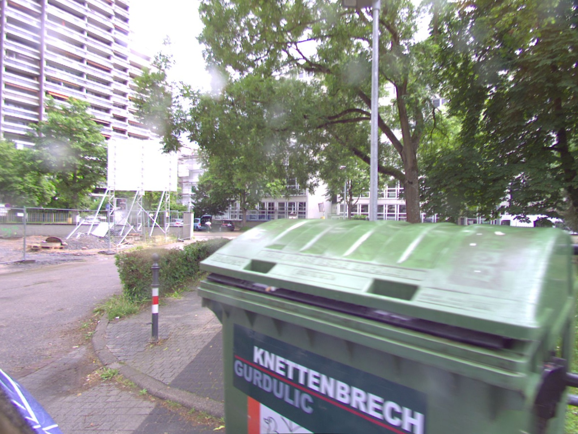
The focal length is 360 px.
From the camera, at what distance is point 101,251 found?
1886 centimetres

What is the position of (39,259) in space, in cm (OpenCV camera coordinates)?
(-1141, 179, 1557)

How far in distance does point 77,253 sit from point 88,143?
15.0 metres

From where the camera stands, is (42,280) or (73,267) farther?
(73,267)

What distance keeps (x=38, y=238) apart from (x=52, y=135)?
928cm

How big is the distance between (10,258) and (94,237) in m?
6.56

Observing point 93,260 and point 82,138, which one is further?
point 82,138

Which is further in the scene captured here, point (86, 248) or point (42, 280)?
point (86, 248)

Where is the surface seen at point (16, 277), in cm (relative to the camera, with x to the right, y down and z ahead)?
(-844, 171, 1061)

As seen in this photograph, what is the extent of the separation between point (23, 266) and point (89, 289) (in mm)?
7127

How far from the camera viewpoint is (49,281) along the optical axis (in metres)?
9.61

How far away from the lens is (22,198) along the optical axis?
50.1 meters

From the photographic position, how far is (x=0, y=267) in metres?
13.2

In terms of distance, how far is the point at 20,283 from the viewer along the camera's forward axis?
9233mm

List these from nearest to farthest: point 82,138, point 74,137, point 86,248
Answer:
point 86,248 < point 82,138 < point 74,137

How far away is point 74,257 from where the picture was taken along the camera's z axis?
15.2m

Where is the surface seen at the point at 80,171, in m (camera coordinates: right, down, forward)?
(-17.96, -3.55, 28.92)

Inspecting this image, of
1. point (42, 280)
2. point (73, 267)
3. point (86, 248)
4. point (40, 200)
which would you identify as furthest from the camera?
point (40, 200)

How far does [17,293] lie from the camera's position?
7989 mm

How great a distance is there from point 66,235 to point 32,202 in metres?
28.9

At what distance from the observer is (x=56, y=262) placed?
14883mm

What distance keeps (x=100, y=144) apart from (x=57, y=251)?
52.9 ft

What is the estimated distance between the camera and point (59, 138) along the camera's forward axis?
3059cm
